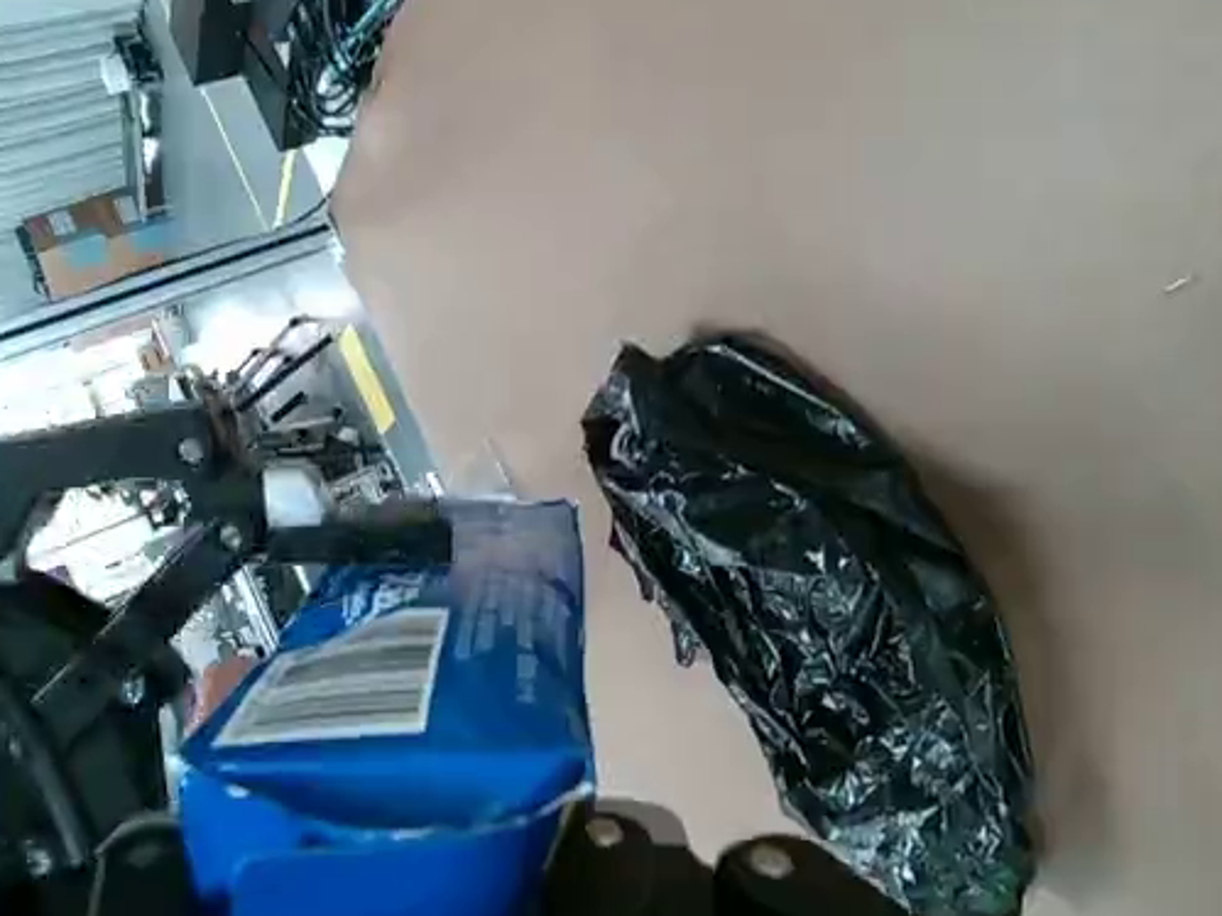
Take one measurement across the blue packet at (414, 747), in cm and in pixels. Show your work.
Actual span: about 4.5 cm
Endpoints: (185, 754), (589, 743)
Span in pixels = sqrt((589 - 185)^2 + (754 - 743)^2) = 404 px
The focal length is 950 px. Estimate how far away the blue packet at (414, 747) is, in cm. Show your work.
Distance from the camera = focal length * actual span / span in pixels = 950 * 4.5 / 404 = 10.6 cm
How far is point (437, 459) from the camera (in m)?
1.267
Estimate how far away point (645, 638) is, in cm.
92.2
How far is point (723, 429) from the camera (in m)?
0.588
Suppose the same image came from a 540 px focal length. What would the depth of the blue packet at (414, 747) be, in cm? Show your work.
Distance from the camera = focal length * actual span / span in pixels = 540 * 4.5 / 404 = 6.0 cm
